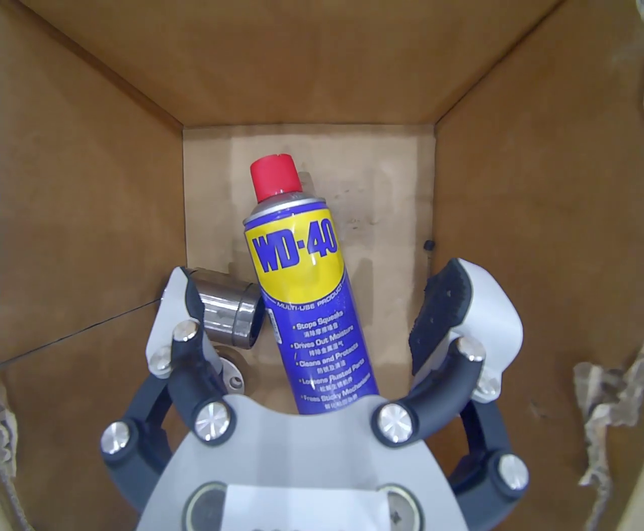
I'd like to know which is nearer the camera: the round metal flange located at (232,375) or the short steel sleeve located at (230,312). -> short steel sleeve
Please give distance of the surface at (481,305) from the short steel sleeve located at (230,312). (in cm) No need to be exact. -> 16
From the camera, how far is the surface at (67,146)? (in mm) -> 110
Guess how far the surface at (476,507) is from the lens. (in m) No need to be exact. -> 0.05
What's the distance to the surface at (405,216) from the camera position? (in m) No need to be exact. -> 0.21
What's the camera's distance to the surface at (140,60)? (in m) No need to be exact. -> 0.12
